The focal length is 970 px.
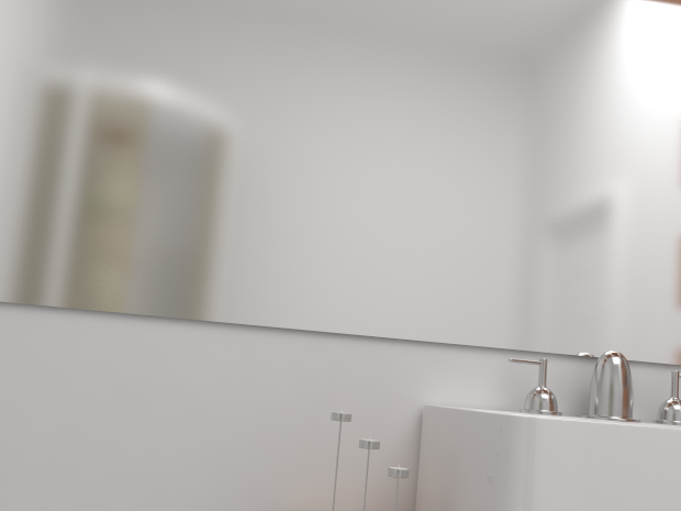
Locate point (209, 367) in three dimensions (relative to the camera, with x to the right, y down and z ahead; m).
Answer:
(-0.24, 0.20, 1.81)

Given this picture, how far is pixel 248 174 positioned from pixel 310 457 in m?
0.54

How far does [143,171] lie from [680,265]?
1.08 metres

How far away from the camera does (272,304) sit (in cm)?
183

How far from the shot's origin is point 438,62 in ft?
6.34

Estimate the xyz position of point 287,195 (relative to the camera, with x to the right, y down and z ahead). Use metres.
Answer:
(-0.10, -0.12, 1.86)

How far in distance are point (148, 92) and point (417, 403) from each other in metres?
0.77

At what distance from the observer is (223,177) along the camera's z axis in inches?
72.6

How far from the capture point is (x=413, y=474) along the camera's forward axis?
1.84m

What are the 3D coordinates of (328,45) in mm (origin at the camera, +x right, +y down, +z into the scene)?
(-22, -411, 1905)

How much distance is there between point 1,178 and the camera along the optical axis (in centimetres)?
179

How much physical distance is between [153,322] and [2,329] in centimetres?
26

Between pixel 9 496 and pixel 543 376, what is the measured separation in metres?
0.97

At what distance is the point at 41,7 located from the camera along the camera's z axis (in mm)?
1833

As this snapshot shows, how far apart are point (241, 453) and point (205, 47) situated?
2.50 ft

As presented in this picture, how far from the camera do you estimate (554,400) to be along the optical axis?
180 cm

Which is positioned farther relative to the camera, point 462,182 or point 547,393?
point 462,182

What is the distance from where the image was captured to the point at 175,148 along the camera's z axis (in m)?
1.84

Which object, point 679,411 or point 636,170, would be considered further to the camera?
point 636,170

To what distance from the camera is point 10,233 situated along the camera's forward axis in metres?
1.78
